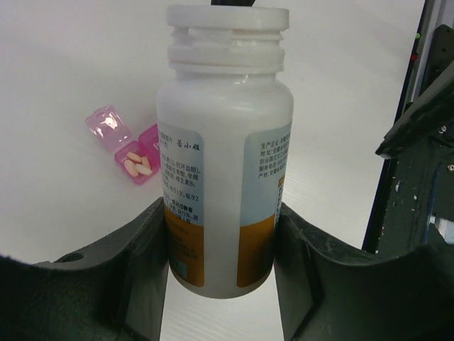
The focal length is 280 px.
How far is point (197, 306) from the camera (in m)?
0.27
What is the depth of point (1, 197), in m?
0.25
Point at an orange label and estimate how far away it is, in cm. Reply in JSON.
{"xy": [256, 236], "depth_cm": 10.5}
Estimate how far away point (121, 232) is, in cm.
9.7
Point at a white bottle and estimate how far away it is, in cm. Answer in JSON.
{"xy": [225, 110], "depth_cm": 8.1}
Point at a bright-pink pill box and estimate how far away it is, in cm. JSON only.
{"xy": [104, 123], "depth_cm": 25.4}
